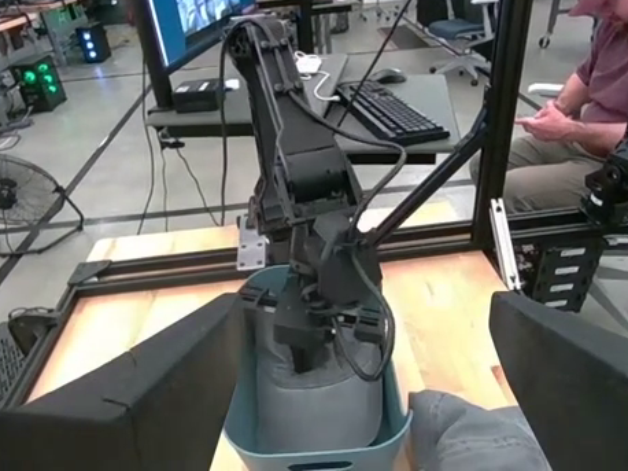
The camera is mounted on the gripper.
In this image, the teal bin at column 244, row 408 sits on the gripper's left.
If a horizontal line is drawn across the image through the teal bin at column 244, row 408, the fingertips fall above it.
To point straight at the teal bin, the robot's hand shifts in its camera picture down.
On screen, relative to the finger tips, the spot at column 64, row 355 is lower.
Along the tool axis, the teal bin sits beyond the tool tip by 27.2 centimetres.
